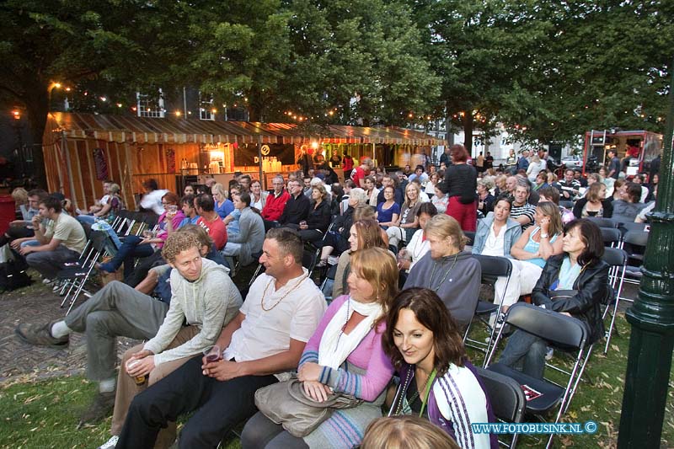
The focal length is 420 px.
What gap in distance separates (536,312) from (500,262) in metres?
1.23

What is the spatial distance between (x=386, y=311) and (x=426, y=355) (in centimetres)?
58

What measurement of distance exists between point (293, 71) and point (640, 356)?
48.5 ft

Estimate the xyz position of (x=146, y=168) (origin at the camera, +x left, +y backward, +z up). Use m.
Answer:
(7.28, -15.91, 2.15)

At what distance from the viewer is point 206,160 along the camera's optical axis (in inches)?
695

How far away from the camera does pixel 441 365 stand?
1949 mm

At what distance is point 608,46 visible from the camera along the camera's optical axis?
19734mm

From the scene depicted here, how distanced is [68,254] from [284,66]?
34.0ft

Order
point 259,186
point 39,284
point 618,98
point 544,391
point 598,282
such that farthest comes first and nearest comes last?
point 618,98 > point 259,186 > point 39,284 > point 598,282 > point 544,391

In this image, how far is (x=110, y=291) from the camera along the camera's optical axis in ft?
10.9

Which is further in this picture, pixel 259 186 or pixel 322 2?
pixel 322 2

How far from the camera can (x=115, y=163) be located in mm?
14523

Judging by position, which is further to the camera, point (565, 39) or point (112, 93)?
point (565, 39)

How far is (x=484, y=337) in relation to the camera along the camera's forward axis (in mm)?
4711

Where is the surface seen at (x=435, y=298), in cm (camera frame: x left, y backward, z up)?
(-48, -206, -37)

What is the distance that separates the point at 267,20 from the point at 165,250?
11.4m

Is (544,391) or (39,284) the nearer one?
(544,391)

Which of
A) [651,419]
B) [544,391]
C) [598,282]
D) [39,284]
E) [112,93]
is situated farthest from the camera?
[112,93]

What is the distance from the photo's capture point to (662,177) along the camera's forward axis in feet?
7.00

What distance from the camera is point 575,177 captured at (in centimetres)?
1427

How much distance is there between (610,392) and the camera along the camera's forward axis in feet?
11.8

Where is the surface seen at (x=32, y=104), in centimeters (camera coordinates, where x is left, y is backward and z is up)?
(906, -1241, 358)

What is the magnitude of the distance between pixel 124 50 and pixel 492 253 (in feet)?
36.4
